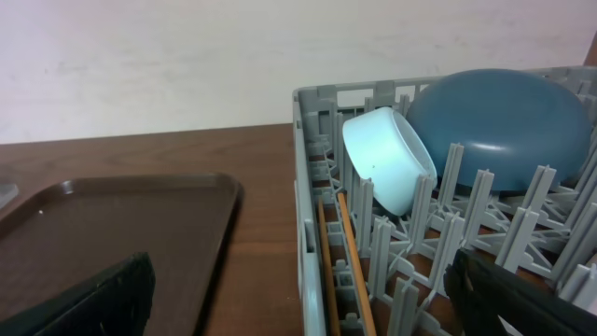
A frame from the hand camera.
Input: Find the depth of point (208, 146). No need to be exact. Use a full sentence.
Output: In camera coordinates, point (208, 146) has a depth of 56 cm.
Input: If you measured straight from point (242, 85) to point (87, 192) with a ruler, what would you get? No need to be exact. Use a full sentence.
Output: The distance separating point (242, 85) and point (87, 192) is roughly 31 cm.
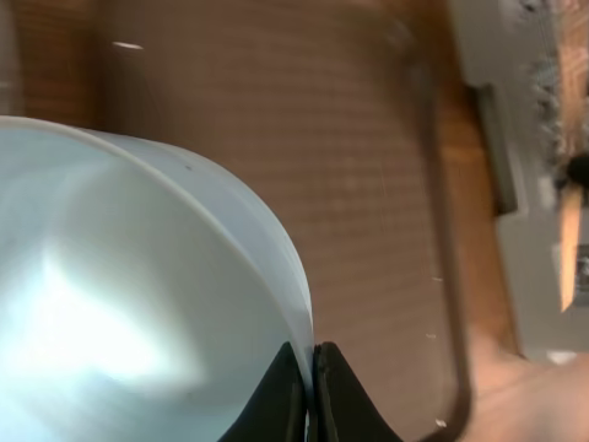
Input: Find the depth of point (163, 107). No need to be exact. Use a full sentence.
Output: In camera coordinates, point (163, 107) has a depth of 27 cm.
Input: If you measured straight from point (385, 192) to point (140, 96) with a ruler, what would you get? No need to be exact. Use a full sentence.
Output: The distance separating point (385, 192) and point (140, 96) is roughly 22 cm.
